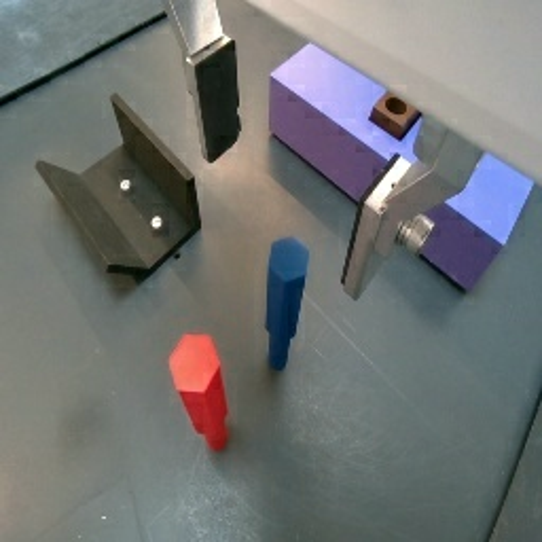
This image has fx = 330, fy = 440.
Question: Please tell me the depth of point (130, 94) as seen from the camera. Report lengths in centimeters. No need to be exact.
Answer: 39 cm

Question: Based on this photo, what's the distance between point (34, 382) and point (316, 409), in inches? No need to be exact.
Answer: 8 in

